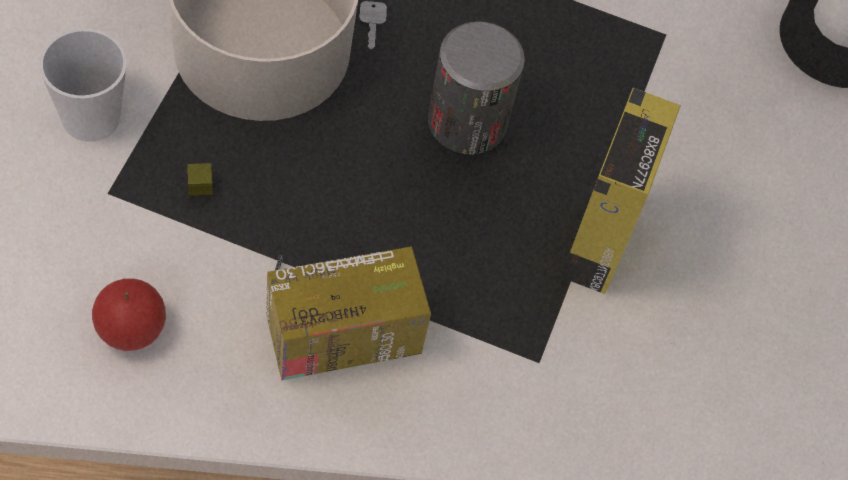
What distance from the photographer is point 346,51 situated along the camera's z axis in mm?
1428

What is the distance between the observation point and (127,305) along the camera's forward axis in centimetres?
126.8

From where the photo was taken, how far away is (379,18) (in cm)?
150.2

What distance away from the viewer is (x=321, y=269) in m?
1.278

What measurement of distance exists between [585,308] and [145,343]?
381 millimetres

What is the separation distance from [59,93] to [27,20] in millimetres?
170

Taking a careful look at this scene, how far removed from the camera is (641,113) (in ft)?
4.171

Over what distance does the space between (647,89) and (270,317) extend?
44.3 cm

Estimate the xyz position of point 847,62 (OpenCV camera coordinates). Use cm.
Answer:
(40.3, -16.9, 149.5)

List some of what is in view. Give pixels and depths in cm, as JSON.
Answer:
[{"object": "key", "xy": [372, 18], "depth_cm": 150.2}, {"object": "box", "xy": [346, 312], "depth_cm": 126.0}]

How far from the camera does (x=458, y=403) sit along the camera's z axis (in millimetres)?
1316

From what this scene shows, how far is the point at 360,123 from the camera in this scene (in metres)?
1.444

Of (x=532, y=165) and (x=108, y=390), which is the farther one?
(x=532, y=165)

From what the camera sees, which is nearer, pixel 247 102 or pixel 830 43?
pixel 247 102

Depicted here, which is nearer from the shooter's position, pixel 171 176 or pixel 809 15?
pixel 171 176

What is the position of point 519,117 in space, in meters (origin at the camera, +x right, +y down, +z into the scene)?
(0.089, -0.114, 1.466)

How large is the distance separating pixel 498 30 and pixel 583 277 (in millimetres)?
229

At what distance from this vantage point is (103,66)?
4.572 ft
